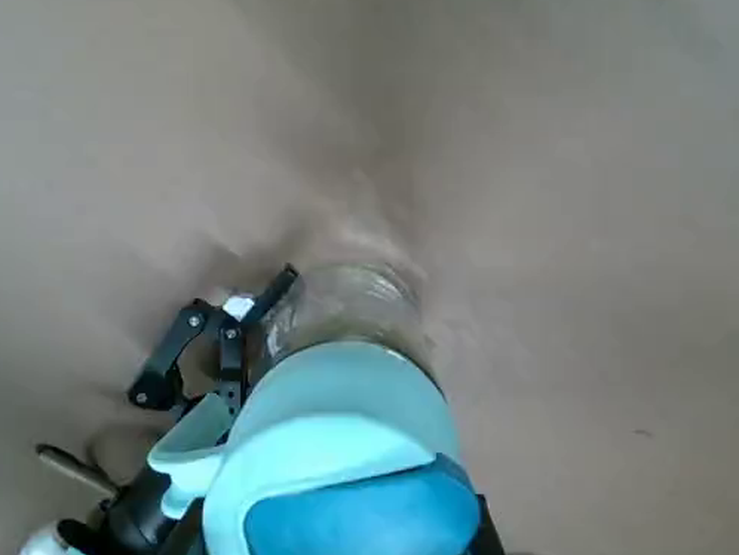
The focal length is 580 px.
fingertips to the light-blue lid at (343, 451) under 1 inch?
No
